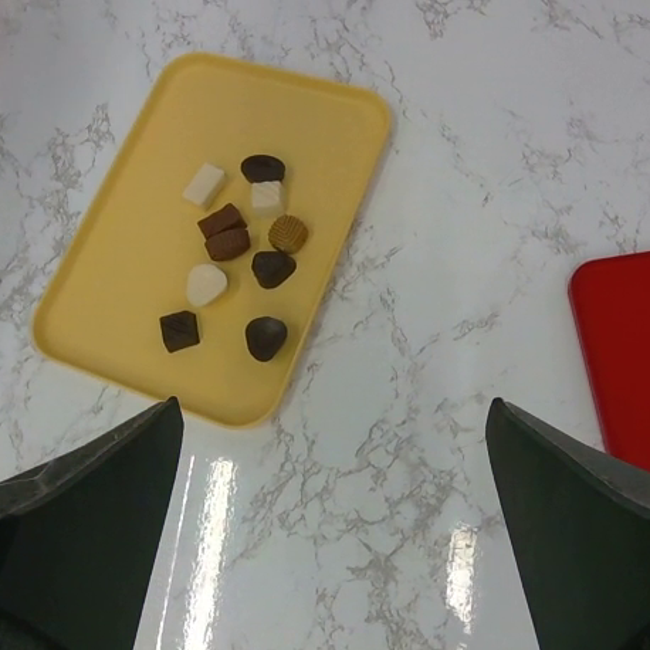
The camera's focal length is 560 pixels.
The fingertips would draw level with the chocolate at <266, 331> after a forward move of 18.9 cm.
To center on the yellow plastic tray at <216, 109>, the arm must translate left.
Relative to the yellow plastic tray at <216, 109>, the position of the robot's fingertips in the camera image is lower.
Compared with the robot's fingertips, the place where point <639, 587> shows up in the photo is lower.
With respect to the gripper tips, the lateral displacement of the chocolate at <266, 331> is 5.0 cm to the left.
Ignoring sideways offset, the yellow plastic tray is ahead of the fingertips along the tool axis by 40.0 cm.
